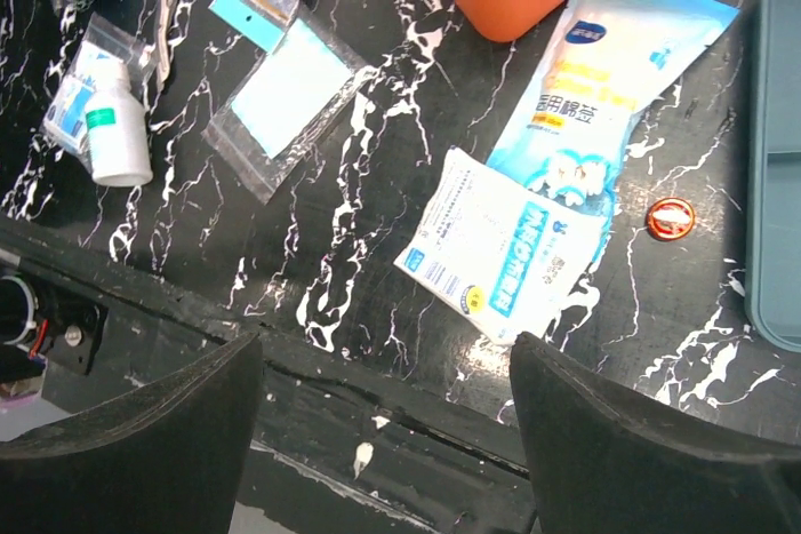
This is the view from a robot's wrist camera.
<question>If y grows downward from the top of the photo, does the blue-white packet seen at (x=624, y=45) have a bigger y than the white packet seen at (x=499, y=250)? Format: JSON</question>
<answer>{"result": "no"}</answer>
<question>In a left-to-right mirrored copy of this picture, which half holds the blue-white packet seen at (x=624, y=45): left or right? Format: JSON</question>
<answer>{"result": "left"}</answer>
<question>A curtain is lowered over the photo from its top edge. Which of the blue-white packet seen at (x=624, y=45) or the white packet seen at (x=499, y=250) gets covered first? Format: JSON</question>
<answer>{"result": "the blue-white packet"}</answer>
